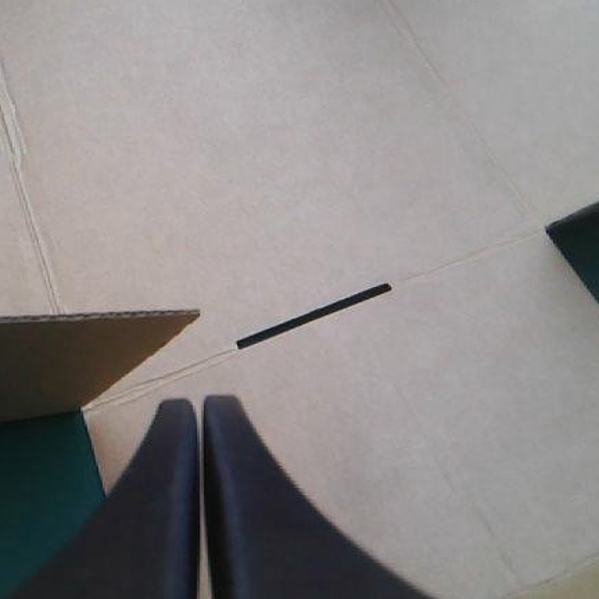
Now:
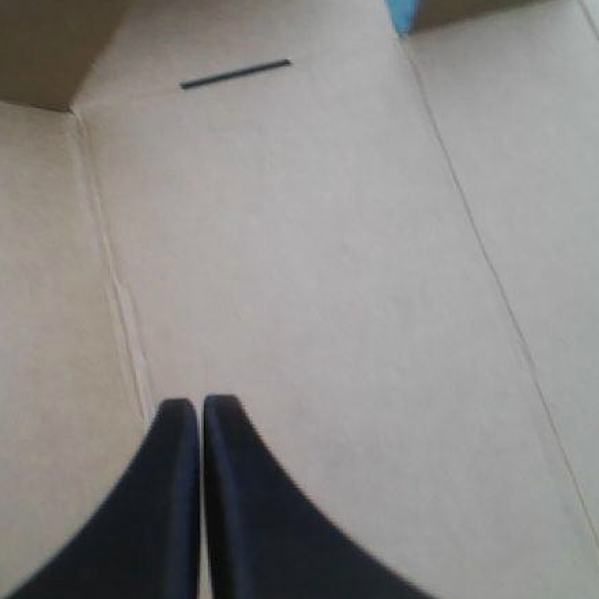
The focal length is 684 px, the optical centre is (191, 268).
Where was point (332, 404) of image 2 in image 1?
[227, 126]
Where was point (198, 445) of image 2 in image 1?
on the gripper
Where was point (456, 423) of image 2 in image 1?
[356, 125]
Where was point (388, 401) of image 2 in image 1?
[285, 116]
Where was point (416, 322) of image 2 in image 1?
[303, 49]
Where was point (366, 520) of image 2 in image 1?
[276, 219]
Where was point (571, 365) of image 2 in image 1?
[461, 64]
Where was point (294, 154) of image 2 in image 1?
out of view
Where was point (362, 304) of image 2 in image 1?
[247, 41]
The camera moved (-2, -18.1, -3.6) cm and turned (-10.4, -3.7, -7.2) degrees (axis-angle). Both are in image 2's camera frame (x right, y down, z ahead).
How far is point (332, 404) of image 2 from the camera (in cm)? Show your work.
Same point in image 1: (227, 126)
Lens distortion: small
Without the rotation = (227, 126) rotated by (10.4, 3.7, 7.2) degrees = (302, -2)
Parallax in y = -2 − 404 = -406 px
Pixels from centre = -2 − 268 = -270 px
Depth = (focal length × move down − pixels from centre × move ahead) ÷ parallax = (684 × (-18.1) − (-270) × (-3.6)) ÷ (-406) = (-12380.4 − 972) ÷ (-406) = -13352.4 ÷ (-406) = 32.9 cm
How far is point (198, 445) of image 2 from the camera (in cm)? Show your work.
Same point in image 1: it moves with the camera, so can't triangulate
Depth by eye ≈ 9.9 cm
